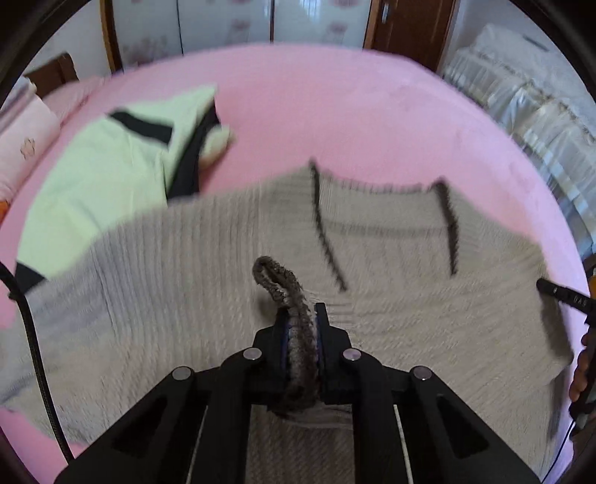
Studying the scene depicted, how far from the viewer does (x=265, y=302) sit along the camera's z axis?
0.139 meters

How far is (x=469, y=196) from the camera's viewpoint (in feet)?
0.744

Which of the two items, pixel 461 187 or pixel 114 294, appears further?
pixel 461 187

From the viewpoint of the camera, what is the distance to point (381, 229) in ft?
0.576

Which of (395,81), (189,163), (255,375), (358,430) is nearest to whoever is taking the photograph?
(358,430)

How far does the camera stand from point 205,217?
14.5 centimetres

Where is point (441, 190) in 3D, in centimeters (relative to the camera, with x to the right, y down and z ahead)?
(14.2, -6.1, 18.7)

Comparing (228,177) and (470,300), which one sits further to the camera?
(228,177)

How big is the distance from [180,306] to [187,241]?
4.2 centimetres

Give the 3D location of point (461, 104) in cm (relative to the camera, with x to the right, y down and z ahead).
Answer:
(51.4, -46.4, 46.4)

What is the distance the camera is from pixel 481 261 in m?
0.164

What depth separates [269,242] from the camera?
157 millimetres

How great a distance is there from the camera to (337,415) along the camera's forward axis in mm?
87

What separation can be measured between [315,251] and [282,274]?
0.051 metres

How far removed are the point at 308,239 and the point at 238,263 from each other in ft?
0.175

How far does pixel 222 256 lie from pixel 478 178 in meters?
0.359

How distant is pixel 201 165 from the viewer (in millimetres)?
218
